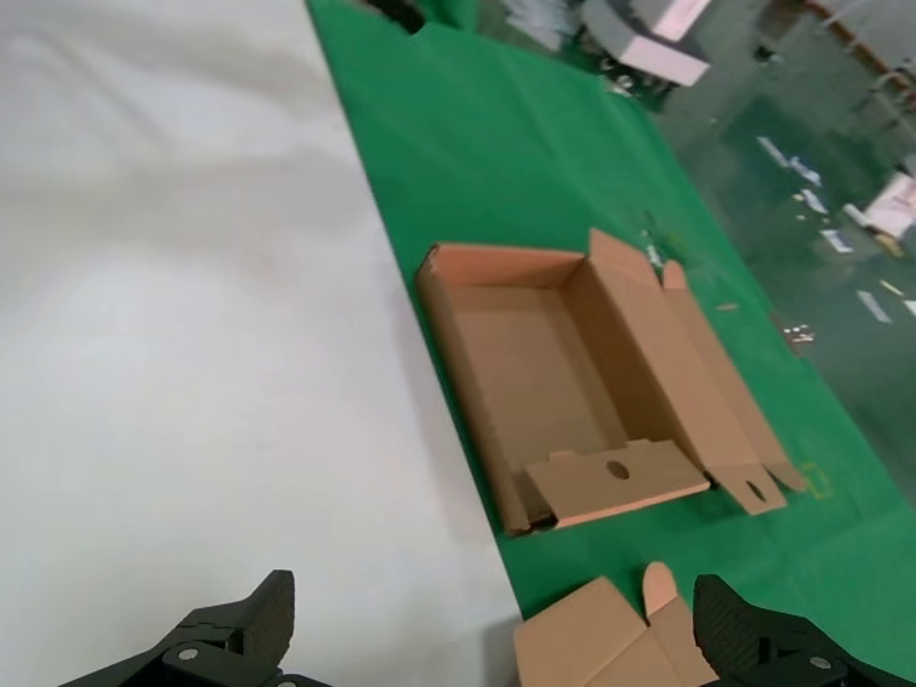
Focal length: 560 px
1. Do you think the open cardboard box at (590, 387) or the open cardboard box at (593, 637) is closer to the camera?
The open cardboard box at (593, 637) is nearer the lens.
